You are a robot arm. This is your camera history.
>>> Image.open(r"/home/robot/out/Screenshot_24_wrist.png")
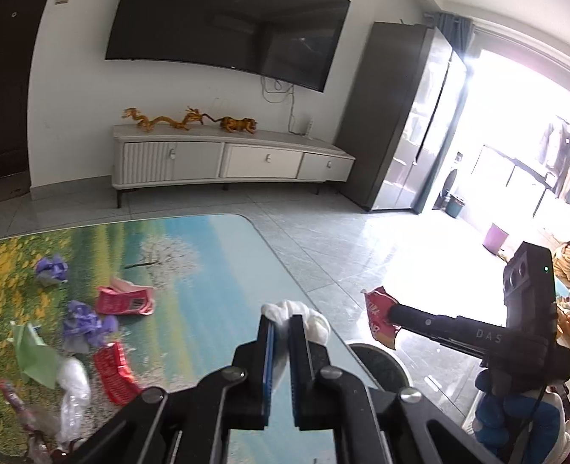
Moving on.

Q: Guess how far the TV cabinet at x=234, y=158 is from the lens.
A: about 1.52 m
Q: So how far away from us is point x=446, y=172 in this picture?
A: about 2.60 m
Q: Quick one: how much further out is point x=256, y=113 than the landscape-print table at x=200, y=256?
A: about 1.33 m
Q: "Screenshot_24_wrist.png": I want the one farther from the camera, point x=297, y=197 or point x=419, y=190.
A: point x=419, y=190
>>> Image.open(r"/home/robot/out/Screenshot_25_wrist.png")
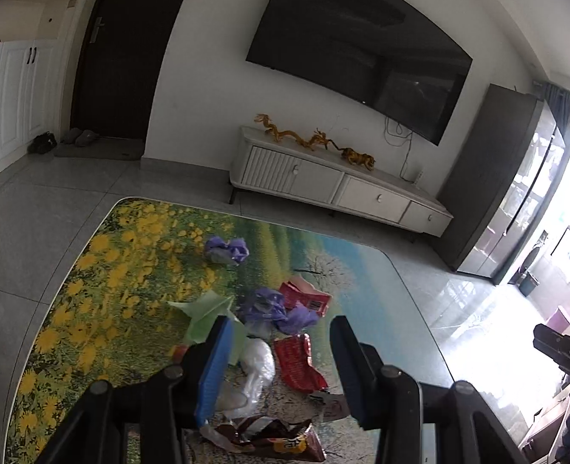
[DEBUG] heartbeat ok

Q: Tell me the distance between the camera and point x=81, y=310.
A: about 0.22 m
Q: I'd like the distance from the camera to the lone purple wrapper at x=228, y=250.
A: about 0.36 m
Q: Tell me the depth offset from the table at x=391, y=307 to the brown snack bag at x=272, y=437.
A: about -0.25 m
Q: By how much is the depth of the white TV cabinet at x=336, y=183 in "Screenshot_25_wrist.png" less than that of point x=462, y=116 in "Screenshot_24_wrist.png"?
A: 0.56 m
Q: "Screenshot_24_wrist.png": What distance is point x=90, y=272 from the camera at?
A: about 0.30 m
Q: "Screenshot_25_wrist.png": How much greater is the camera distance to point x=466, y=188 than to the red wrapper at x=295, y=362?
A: about 1.60 m
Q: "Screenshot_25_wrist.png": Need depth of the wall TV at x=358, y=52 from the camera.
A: about 1.30 m
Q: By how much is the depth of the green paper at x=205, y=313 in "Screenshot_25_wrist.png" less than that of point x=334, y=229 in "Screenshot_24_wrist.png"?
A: 1.45 m
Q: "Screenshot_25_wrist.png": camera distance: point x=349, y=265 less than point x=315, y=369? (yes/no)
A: no
